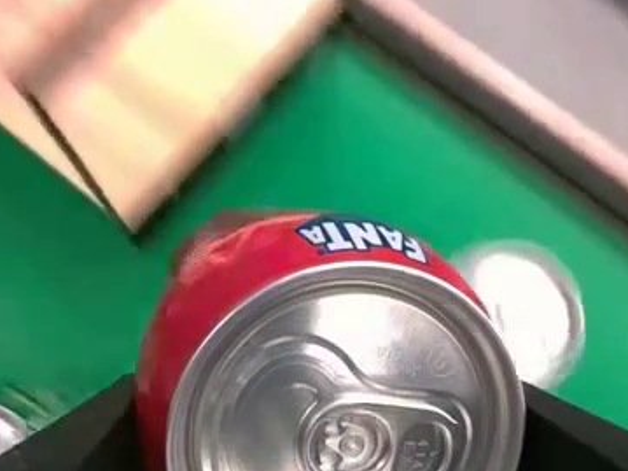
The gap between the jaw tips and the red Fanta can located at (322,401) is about 28 millimeters.
